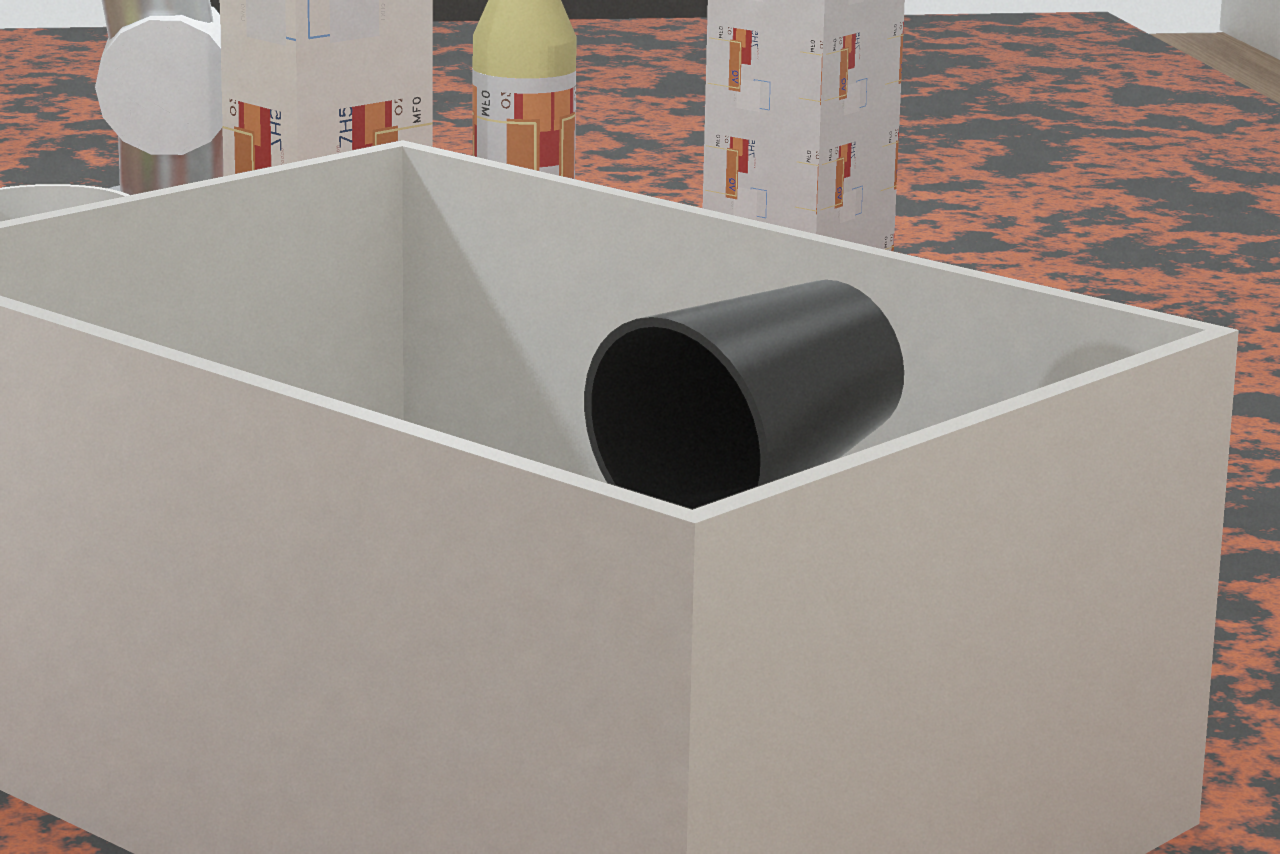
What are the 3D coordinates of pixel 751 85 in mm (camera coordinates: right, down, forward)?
(55, -169, 1541)

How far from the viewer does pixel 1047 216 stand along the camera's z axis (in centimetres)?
184.2

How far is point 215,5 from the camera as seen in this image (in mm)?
2824

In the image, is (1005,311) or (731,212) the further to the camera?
(731,212)

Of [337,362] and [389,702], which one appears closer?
[389,702]

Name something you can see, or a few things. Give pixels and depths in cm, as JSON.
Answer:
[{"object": "cup", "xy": [699, 417], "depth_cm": 98.2}]

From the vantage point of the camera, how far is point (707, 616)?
31.75 inches

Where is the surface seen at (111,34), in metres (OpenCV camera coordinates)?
(-0.281, -0.209, 1.655)

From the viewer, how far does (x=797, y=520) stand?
0.827 m

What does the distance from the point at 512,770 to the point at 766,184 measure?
727 mm

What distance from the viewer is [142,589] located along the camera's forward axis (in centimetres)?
96.0

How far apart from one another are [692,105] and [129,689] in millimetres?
1211

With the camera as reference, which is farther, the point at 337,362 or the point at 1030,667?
the point at 337,362

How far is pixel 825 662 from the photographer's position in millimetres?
850

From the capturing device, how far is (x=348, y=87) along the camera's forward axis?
160.2 cm

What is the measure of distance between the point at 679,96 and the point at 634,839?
1370 millimetres

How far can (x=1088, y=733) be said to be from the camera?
0.964 m

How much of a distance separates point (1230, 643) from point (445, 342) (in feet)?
1.065
